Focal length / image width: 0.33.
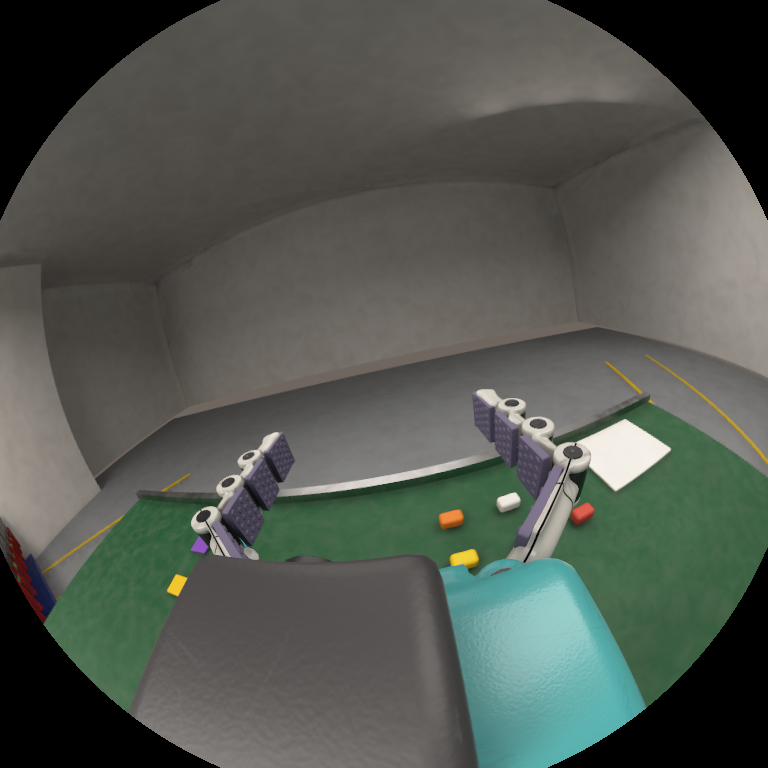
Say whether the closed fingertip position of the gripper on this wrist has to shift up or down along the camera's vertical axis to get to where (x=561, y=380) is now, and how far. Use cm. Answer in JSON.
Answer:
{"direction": "up", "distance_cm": 7.3}

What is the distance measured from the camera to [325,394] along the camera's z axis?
4348 millimetres

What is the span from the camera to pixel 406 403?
3213mm

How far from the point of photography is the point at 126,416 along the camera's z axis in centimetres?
382.2

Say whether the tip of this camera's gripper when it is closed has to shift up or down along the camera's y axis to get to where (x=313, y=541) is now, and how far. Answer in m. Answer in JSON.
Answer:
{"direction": "down", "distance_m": 0.303}

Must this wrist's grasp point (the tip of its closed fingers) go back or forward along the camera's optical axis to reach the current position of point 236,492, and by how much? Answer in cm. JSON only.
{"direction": "back", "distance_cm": 5.6}

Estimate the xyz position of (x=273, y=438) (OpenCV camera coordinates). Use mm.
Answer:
(-65, 32, 137)

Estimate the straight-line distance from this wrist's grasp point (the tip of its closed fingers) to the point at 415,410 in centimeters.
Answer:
284.8

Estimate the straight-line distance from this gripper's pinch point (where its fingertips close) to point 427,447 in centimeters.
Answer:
212.7

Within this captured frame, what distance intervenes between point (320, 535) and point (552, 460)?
520 millimetres

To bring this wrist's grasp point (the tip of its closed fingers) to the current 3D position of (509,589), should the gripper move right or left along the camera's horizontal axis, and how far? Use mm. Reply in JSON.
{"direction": "right", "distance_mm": 23}

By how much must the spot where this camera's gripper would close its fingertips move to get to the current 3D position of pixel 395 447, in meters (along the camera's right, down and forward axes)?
(0.110, 0.563, 2.140)

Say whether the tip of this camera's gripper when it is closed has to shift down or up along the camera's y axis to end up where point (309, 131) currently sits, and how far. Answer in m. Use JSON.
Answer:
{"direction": "up", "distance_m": 3.675}

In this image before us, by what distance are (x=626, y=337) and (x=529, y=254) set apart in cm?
327.5

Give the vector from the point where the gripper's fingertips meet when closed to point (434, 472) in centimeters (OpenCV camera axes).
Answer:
(12.1, 17.9, 40.8)

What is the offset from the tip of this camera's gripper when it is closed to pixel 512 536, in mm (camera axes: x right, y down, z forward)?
(234, 246, 205)

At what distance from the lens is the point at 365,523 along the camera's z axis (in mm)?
475

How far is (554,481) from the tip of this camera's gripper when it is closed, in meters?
0.102

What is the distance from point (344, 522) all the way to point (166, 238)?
21.300ft

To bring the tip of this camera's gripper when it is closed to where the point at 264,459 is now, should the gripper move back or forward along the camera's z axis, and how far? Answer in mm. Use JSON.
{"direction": "back", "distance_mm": 22}
